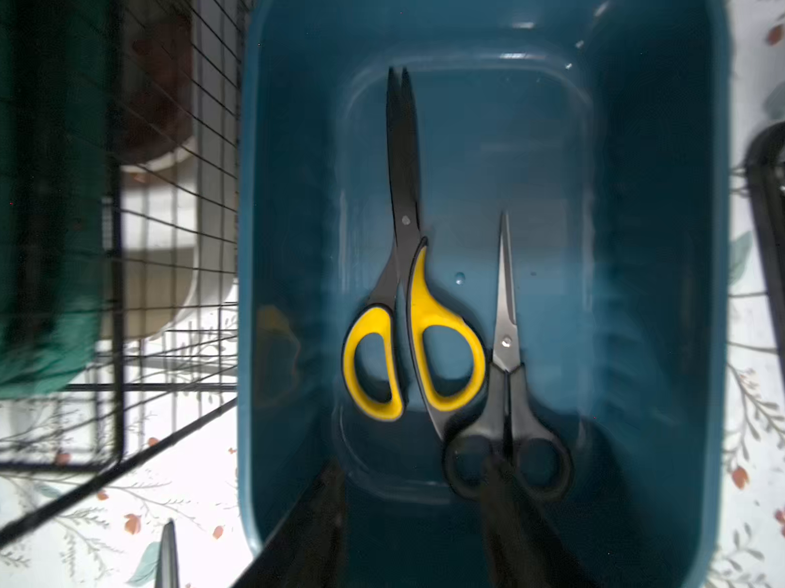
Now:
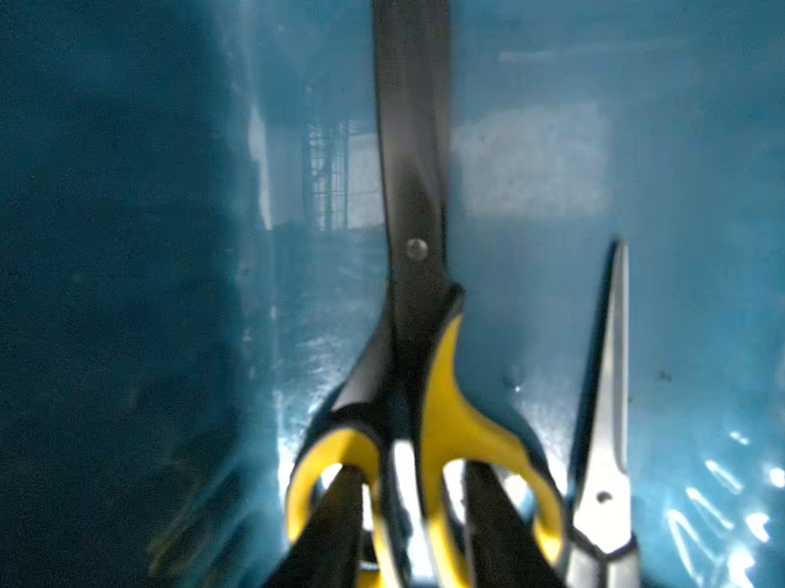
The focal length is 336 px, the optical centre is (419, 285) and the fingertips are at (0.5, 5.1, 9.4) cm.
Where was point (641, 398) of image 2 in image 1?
[523, 286]
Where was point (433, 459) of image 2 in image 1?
[416, 323]
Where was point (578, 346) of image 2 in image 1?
[487, 261]
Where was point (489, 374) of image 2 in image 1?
[445, 278]
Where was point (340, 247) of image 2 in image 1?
[374, 224]
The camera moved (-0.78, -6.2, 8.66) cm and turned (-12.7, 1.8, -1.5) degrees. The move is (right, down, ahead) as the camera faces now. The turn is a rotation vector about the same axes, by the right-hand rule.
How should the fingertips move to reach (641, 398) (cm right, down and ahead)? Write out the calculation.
Same point in image 1: (523, 286)
Lens distortion: small
With the camera's turn undone = (523, 286) rotated by (12.7, -1.8, 1.5) degrees = (515, 213)
Shift in y = 213 - 398 = -185 px
Pixels from centre = 213 - 285 = -72 px
Depth = (focal length · move down - pixels from centre · move ahead) / shift = (336 · (-6.2) - (-72) · 8.66) / (-185) = (-2083.2 - (-623.52)) / (-185) = -1459.68 / (-185) = 7.9 cm
Right of the camera ≈ 5.2 cm
Down from the camera ≈ 2.5 cm
Offset = (right, down, depth) - fingertips = (5.2, 2.5, 7.9) - (0.5, 5.1, 9.4) = (4.7, -2.6, -1.5) cm
If I closed now, would that point be between the fingertips? no
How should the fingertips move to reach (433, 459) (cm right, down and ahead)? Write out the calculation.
Same point in image 1: (416, 323)
Lens distortion: small
With the camera's turn undone = (416, 323) rotated by (12.7, -1.8, 1.5) degrees = (405, 248)
Shift in y = 248 - 459 = -211 px
Pixels from centre = 248 - 285 = -37 px
Depth = (focal length · move down - pixels from centre · move ahead) / shift = (336 · (-6.2) - (-37) · 8.66) / (-211) = (-2083.2 - (-320.42)) / (-211) = -1762.78 / (-211) = 8.4 cm
Right of the camera ≈ 0.4 cm
Down from the camera ≈ 4.0 cm
Offset = (right, down, depth) - fingertips = (0.4, 4.0, 8.4) - (0.5, 5.1, 9.4) = (-0.1, -1.1, -1.0) cm
If I closed now, would that point be between the fingertips? maybe
